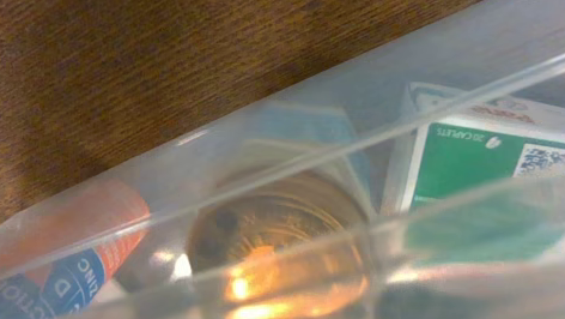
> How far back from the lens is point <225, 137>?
The distance from the camera to point <225, 137> is 0.133m.
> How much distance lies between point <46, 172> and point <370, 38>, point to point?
The distance from point <46, 172> to point <370, 38> is 0.129m.
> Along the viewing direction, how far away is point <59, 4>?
The z-distance from the camera to point <59, 4> is 0.120m.
